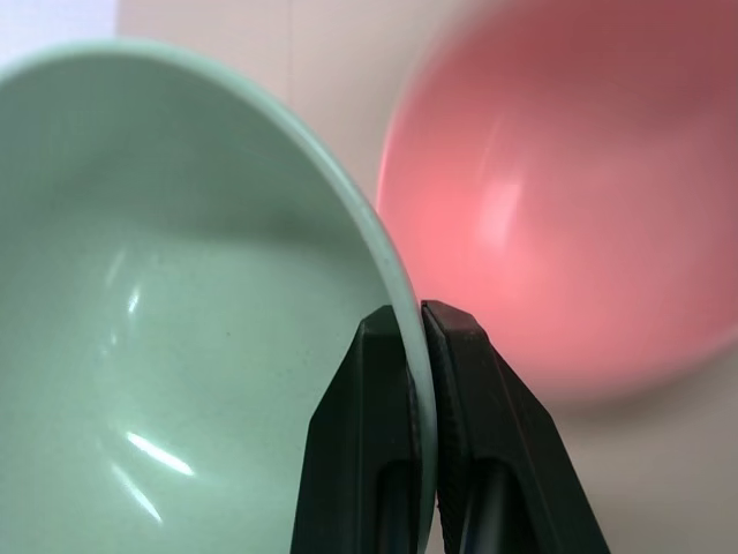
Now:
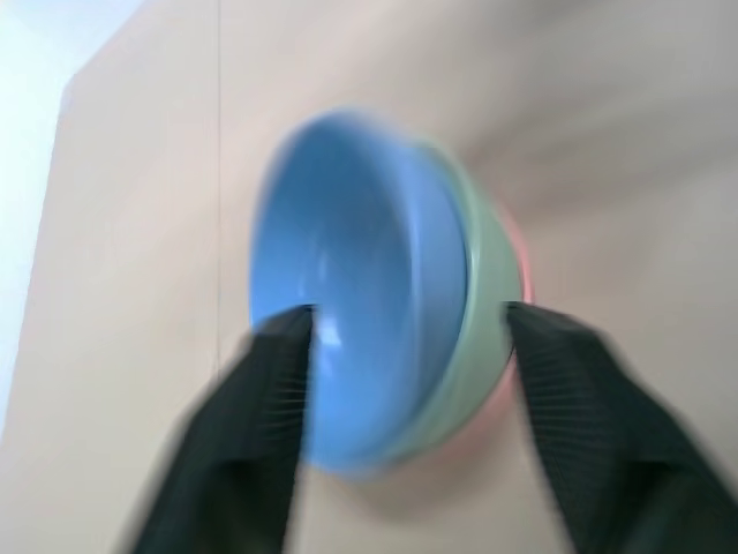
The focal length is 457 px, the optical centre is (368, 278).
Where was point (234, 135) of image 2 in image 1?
[308, 29]
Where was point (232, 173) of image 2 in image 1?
[305, 74]
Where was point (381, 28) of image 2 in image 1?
out of view
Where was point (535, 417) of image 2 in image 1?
on the gripper
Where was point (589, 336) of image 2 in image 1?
on the gripper
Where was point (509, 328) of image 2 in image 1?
on the gripper
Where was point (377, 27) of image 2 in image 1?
out of view
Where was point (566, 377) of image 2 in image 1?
on the gripper
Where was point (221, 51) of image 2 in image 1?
out of view
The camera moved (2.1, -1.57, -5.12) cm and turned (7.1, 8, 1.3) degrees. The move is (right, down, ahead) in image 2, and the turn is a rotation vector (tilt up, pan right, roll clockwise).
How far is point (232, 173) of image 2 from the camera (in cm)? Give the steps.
Match in image 1: (305, 74)
Lens distortion: small
Corrected for the turn = (305, 74) rotated by (-7.1, -8, -1.3) degrees = (239, 136)
Shift in y = 136 − 173 = -37 px
Pixels from centre = 136 − 278 = -142 px
Depth = (focal length × move down − pixels from centre × move ahead) / shift = (457 × (-1.57) − (-142) × (-5.12)) / (-37) = (-717.49 − 727.04) / (-37) = -1444.53 / (-37) = 39.0 cm
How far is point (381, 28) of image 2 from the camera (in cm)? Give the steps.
Match in image 1: out of view, so can't triangulate
Depth ≈ 30.9 cm
